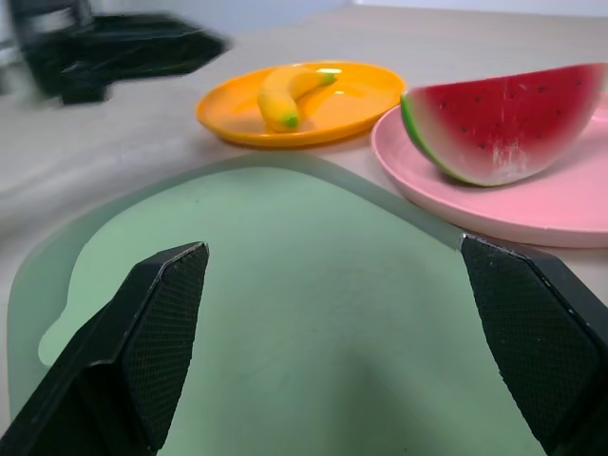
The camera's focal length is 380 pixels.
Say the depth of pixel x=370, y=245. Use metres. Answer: roughly 0.213 metres
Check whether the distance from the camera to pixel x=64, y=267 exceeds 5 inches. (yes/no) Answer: yes
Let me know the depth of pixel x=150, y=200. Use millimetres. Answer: roughly 280 millimetres
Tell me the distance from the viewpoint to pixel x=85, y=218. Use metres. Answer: roughly 0.273 metres
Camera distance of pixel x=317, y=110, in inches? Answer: roughly 14.5 inches
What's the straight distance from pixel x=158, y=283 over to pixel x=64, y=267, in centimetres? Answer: roughly 19.7 centimetres
